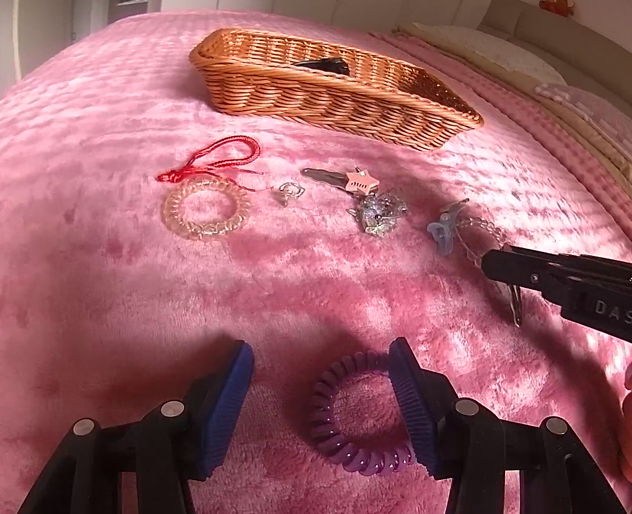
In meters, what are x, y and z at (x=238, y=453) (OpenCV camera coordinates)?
(-0.028, 0.068, 0.093)

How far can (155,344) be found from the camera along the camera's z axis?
112 millimetres

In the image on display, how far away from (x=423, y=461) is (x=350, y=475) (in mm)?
40

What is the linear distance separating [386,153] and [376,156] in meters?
0.017

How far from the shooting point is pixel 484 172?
32.3 centimetres

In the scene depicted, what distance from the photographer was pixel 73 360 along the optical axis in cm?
9.6

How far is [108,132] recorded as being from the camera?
0.208m

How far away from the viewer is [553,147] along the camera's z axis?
0.598 m

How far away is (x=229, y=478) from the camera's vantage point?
86mm

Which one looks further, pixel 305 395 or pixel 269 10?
pixel 269 10

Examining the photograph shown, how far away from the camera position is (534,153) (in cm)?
50.3

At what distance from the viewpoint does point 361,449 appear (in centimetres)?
10.0

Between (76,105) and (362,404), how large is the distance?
1.229 feet

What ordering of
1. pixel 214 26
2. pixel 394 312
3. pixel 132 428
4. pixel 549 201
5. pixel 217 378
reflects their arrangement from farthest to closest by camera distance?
1. pixel 214 26
2. pixel 549 201
3. pixel 394 312
4. pixel 217 378
5. pixel 132 428

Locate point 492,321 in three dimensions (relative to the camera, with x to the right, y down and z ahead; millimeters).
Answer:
(104, 37, 164)

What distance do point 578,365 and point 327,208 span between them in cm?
20.7

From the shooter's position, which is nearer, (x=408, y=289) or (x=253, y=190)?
(x=408, y=289)

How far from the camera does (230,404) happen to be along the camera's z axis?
0.088 meters

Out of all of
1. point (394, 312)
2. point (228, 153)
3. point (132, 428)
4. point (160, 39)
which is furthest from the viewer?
point (160, 39)

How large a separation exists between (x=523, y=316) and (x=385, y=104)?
0.204 m

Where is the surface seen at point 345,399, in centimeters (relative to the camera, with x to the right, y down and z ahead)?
(1.2, 5.7, 11.7)

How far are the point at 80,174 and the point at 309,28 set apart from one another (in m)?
1.002

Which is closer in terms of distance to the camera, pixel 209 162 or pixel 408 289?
pixel 408 289
